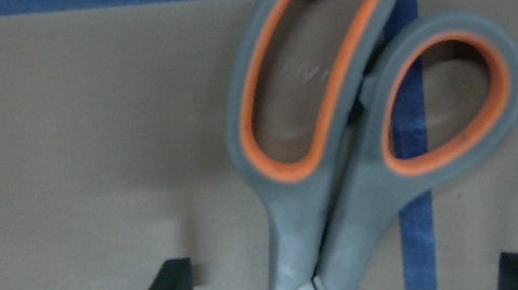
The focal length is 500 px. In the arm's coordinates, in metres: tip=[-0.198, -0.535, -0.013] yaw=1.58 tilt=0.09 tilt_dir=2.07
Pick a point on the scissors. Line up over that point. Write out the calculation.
Scissors: pixel (322, 244)
Spot straight below the gripper: (341, 267)
Offset right in the picture ≈ -0.007 m
Offset up in the picture ≈ 0.014 m
Picture right, in the arm's axes = (cos(yaw), sin(yaw)) = (cos(1.58), sin(1.58)) = (-0.009, 1.000)
Picture up, in the arm's axes = (-sin(yaw), cos(yaw)) = (-1.000, -0.009)
Move = offset right × picture right + offset up × picture up = -0.007 × (-0.009, 1.000) + 0.014 × (-1.000, -0.009) = (-0.014, -0.007) m
Goal = tip + move = (-0.198, -0.535) + (-0.014, -0.007) = (-0.212, -0.542) m
Length of the move = √((-0.014)² + (-0.007)²) = 0.016 m
Lined up to begin with (within 0.02 m)? 0.016 < 0.02, so yes
